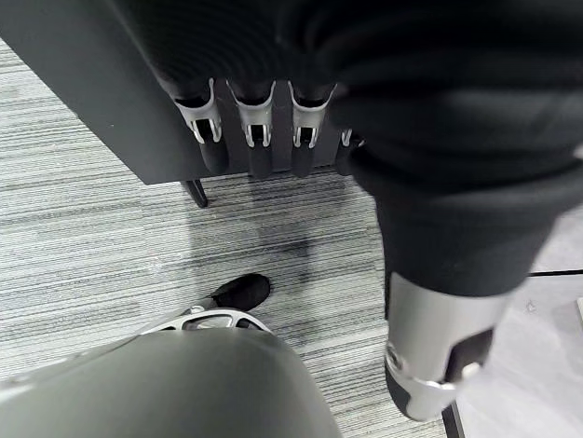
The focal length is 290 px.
what depth is the spot at column 362, row 391 at
a) 951 mm b) 612 mm c) 1479 mm d) 394 mm
Answer: b
Is the spot at column 178, row 57 more remote from the camera than the spot at column 244, row 112?
a) Yes b) No
Answer: b
The spot at column 151, row 188 — depth?
a) 375 mm b) 657 mm
Answer: b
Judging from the image, how far is the spot at column 421, row 350 from the spot at column 30, row 29?
a) 248 mm b) 145 mm
Answer: a
